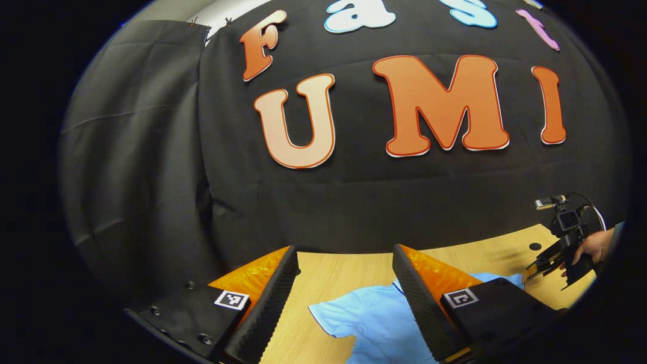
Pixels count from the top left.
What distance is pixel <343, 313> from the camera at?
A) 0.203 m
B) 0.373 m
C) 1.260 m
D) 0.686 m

B)

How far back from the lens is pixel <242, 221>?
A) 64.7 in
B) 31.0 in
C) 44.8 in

B)

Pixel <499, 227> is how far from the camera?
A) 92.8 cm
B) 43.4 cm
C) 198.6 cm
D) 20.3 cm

B)

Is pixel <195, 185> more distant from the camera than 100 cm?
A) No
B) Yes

A)

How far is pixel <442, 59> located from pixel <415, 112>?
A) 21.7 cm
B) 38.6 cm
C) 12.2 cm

A)

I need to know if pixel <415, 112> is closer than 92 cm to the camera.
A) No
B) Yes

B)

